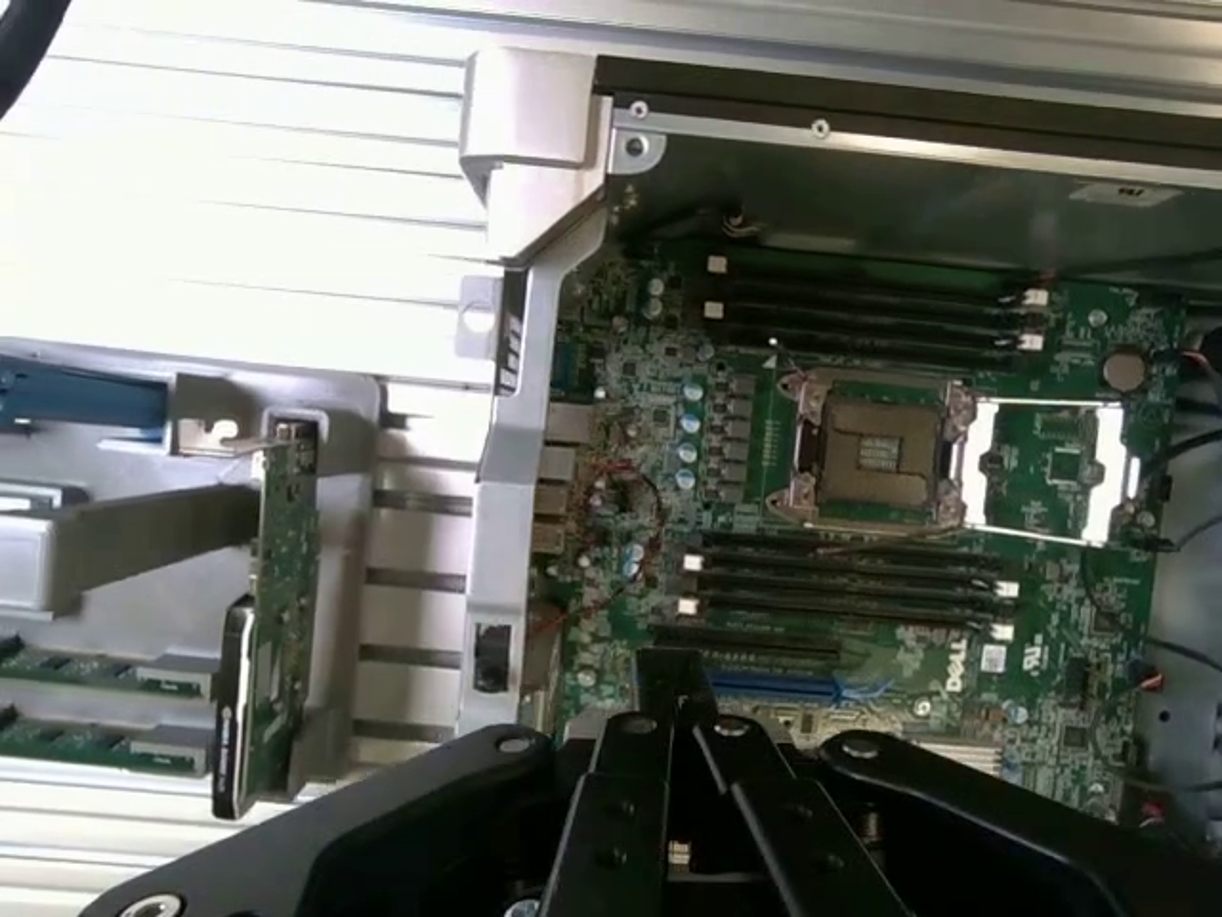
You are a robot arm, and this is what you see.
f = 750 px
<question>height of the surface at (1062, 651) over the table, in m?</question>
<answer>0.016</answer>
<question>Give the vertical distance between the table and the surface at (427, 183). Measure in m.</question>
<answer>0.000</answer>
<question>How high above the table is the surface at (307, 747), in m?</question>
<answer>0.032</answer>
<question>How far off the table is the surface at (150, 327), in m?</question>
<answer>0.000</answer>
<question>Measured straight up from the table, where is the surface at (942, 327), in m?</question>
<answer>0.019</answer>
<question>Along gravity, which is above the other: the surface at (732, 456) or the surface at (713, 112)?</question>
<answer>surface at (713, 112)</answer>
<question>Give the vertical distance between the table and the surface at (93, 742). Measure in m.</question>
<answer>0.025</answer>
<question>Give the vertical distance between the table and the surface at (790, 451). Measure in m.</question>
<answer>0.018</answer>
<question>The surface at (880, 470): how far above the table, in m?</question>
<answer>0.019</answer>
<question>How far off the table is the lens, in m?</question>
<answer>0.376</answer>
